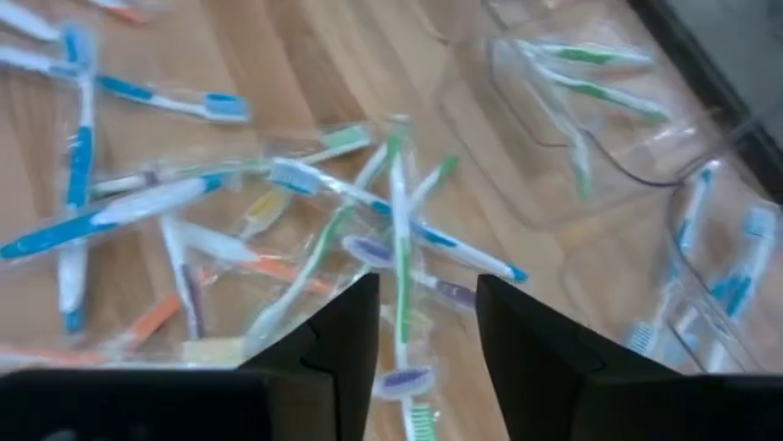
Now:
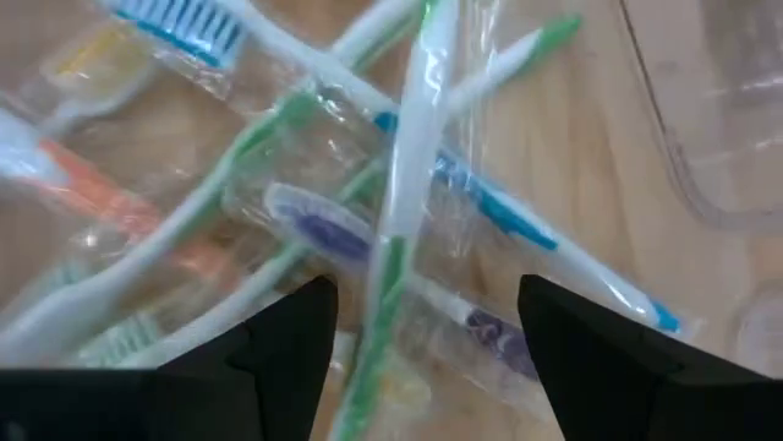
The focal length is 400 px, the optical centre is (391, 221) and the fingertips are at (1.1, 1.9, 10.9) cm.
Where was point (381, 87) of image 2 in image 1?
[379, 196]
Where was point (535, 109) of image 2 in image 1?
[444, 200]
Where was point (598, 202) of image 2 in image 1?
[481, 230]
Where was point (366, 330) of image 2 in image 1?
[399, 297]
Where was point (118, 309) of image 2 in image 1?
[291, 312]
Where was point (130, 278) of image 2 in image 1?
[294, 296]
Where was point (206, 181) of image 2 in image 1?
[317, 246]
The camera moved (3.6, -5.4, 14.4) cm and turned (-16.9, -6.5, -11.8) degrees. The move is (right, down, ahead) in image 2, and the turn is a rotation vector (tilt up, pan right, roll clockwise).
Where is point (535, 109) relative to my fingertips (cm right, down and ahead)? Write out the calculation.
Match in image 1: (444, 200)
Lens distortion: small, but the parallax is too slight for a reliable depth
Estimated depth ≈ 13.0 cm
Right of the camera = (x − centre x) × depth / focal length = (535 − 391) × 13.0 / 400 = 4.7 cm
Down from the camera = (y − centre y) × depth / focal length = (109 − 221) × 13.0 / 400 = -3.6 cm
Offset = (right, down, depth) − fingertips = (4.7, -3.6, 13.0) − (1.1, 1.9, 10.9) = (3.6, -5.5, 2.1) cm
Would closing now pinch that exact spot? no
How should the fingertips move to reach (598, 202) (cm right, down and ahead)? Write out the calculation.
Match in image 1: (481, 230)
Lens distortion: small
Corrected for the turn = (481, 230) rotated by (16.9, 6.5, 11.8) degrees = (542, 133)
Parallax in y = 133 − 202 = -69 px
Pixels from centre = 133 − 221 = -88 px
Depth = (focal length × move down − pixels from centre × move ahead) / parallax = (400 × (-5.4) − (-88) × 14.4) / (-69) = (-2160 − (-1267.2)) / (-69) = -892.8 / (-69) = 12.9 cm
Right of the camera = (x − centre x) × depth / focal length = (598 − 391) × 12.9 / 400 = 6.7 cm
Down from the camera = (y − centre y) × depth / focal length = (202 − 221) × 12.9 / 400 = -0.6 cm
Offset = (right, down, depth) − fingertips = (6.7, -0.6, 12.9) − (1.1, 1.9, 10.9) = (5.6, -2.5, 2.0) cm
Would closing now pinch that exact spot? no
